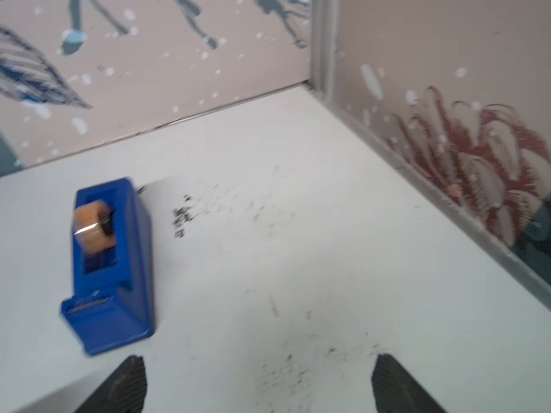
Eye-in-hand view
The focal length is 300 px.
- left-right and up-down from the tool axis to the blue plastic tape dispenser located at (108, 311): Left 12.3 centimeters, down 9.1 centimeters
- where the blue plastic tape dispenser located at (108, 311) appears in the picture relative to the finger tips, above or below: Above
